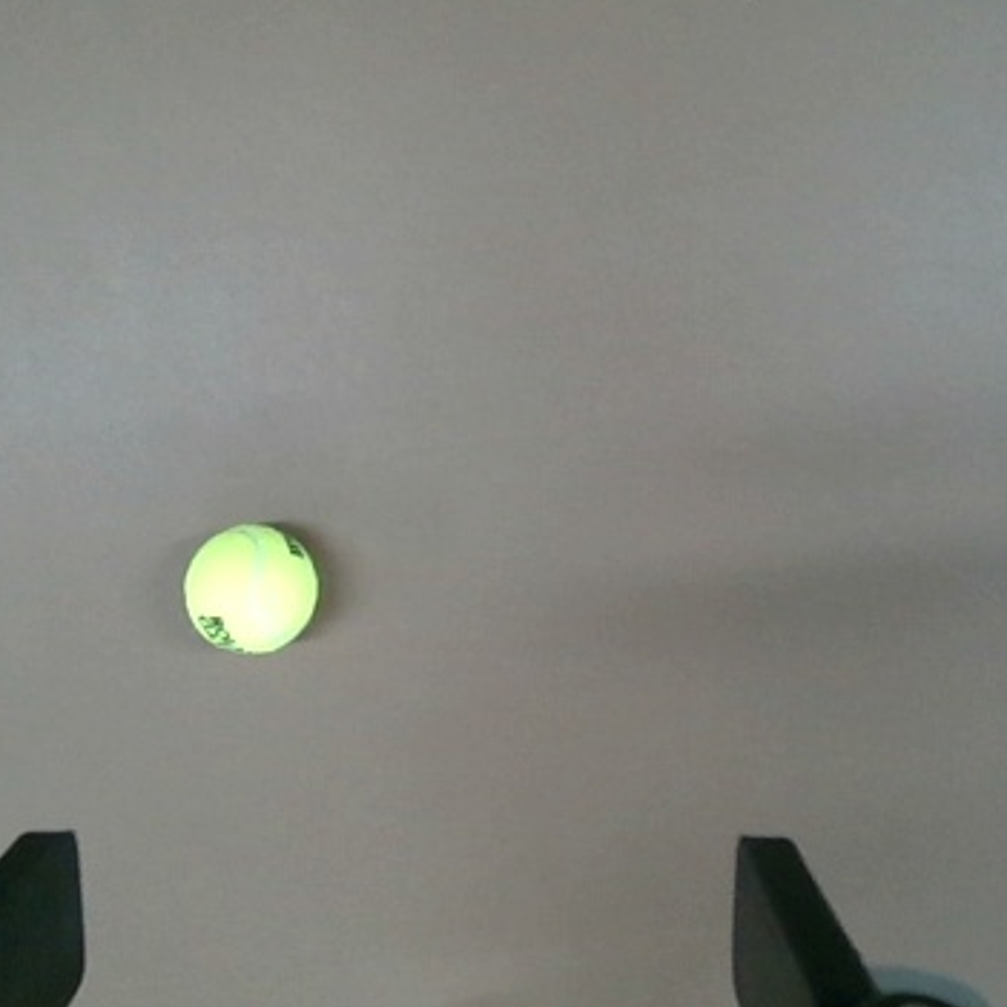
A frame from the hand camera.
Prompt: Let's figure out how wide the ball at (253, 583) is.
Response: roughly 6.8 cm

Prompt: what depth is the ball at (253, 583) at
Response: roughly 57.7 cm

